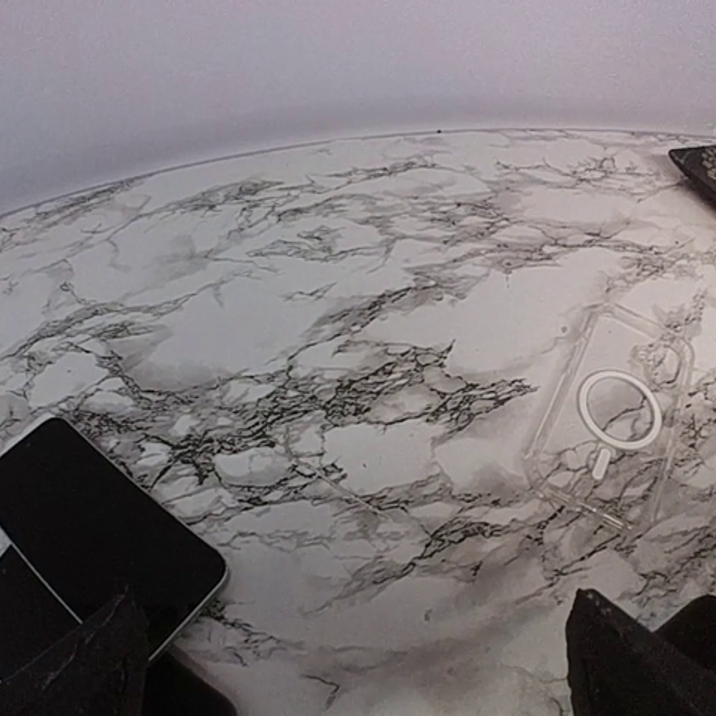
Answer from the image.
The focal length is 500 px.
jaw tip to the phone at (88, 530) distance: 7.1 in
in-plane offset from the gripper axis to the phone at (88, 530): left: 5.1 in, down: 2.9 in
